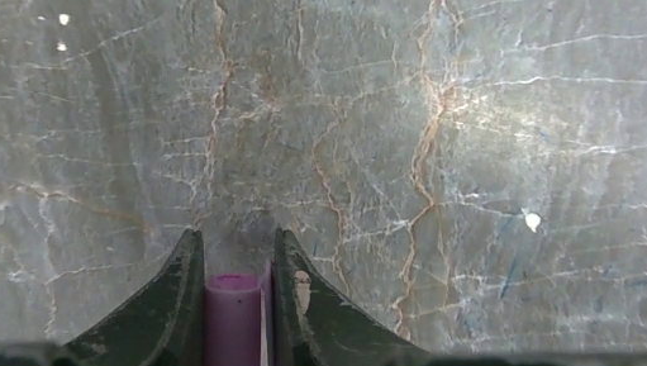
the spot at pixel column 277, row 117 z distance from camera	14.2 cm.
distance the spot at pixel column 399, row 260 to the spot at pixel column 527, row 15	6.9 cm.
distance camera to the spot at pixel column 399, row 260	15.5 cm.
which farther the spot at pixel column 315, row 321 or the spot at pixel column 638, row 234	The spot at pixel column 638, row 234.
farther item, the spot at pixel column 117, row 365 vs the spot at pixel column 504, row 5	The spot at pixel column 504, row 5.
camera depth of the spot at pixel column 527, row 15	13.0 cm.
